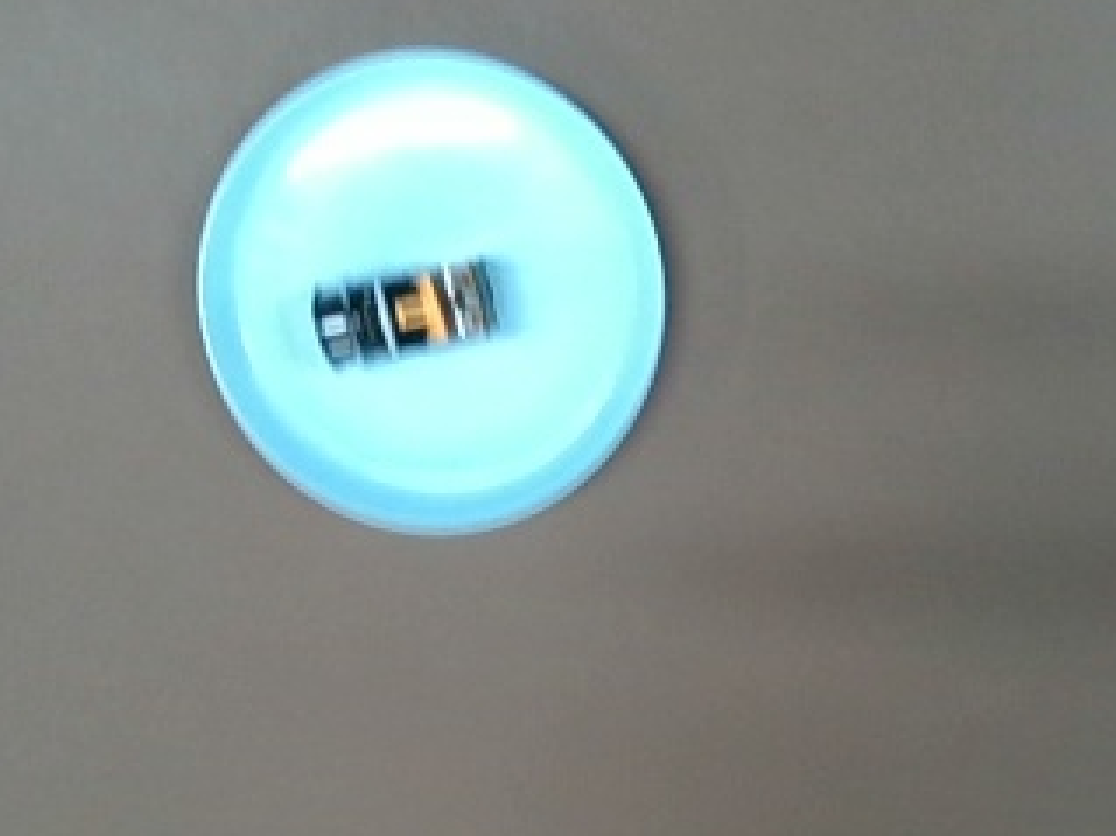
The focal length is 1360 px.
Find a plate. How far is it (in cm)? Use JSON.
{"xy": [435, 449], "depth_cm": 56.6}
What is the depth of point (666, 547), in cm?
57.3
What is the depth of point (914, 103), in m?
0.517
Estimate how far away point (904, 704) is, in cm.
58.4
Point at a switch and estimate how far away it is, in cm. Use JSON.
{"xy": [414, 313], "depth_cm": 51.9}
